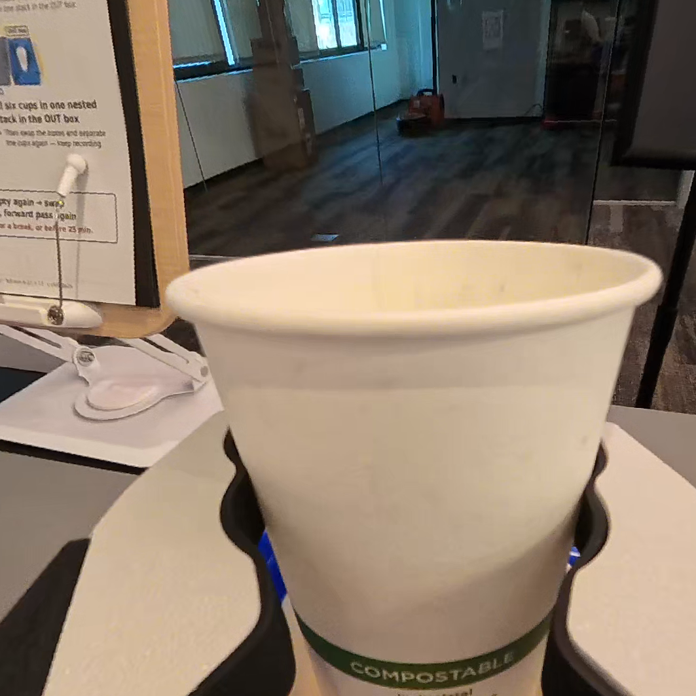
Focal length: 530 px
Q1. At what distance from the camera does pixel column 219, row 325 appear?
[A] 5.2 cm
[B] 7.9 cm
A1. B

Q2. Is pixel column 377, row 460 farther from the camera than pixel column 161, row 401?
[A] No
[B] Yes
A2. A

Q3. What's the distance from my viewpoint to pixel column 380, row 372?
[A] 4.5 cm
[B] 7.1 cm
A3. B

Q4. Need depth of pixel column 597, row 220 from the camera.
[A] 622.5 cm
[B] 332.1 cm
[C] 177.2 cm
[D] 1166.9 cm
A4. B

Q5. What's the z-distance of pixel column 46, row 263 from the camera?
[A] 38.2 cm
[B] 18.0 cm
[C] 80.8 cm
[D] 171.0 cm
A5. A

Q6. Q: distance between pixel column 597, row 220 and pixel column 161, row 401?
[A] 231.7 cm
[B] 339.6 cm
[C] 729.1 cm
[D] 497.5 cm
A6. B

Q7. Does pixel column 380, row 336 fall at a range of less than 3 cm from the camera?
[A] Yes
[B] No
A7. B

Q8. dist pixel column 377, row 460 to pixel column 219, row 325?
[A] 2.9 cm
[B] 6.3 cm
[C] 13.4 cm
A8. A

